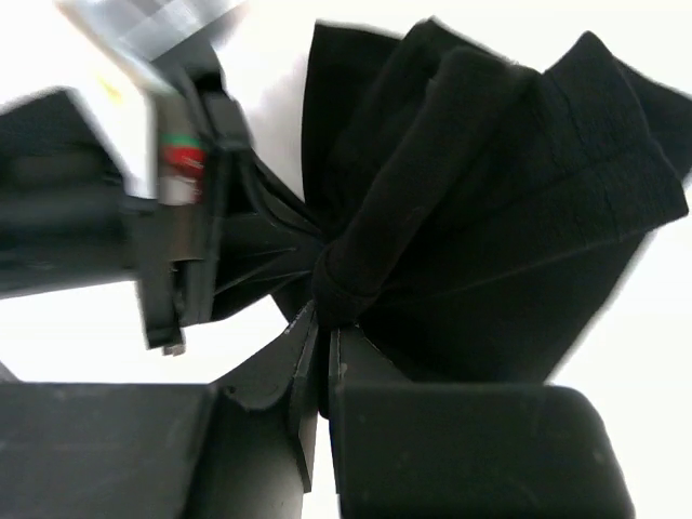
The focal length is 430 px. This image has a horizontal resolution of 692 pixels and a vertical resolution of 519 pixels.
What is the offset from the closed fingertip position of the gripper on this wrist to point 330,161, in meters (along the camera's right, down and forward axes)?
(-0.001, -0.065, 0.046)

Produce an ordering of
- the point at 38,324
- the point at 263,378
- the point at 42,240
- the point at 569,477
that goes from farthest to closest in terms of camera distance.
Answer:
the point at 38,324 → the point at 42,240 → the point at 263,378 → the point at 569,477

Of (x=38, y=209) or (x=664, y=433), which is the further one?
(x=664, y=433)

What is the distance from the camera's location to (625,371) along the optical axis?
0.20m

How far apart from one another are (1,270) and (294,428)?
11.6cm

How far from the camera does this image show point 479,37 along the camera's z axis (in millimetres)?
184

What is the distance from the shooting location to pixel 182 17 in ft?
0.72

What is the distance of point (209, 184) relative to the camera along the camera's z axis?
13.3cm

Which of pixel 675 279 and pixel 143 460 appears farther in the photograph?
pixel 675 279

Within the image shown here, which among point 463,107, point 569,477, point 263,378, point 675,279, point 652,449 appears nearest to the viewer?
point 569,477

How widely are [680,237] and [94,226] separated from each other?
230 millimetres

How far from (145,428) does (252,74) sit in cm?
22.0

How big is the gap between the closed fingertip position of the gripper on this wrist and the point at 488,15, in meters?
0.14

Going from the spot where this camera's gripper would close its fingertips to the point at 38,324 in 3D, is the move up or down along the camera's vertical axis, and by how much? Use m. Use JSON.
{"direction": "down", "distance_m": 0.029}

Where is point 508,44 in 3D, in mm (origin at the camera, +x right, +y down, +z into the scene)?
(70, -96, 181)

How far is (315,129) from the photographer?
0.20m

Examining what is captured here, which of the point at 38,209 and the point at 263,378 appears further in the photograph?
the point at 38,209

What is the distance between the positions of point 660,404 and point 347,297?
18.3 centimetres

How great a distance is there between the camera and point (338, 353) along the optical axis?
98 millimetres

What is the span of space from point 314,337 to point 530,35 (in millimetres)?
160

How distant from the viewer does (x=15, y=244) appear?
0.13 m

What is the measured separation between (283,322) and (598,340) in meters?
0.17

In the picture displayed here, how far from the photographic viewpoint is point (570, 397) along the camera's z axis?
0.04 metres

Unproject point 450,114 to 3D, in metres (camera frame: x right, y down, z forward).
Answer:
(0.026, -0.038, 0.107)

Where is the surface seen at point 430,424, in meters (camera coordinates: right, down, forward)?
(0.007, 0.012, 0.033)

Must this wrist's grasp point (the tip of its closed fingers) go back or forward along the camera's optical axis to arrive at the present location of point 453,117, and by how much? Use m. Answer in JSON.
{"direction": "back", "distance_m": 0.043}

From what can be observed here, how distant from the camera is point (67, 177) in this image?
4.85 inches
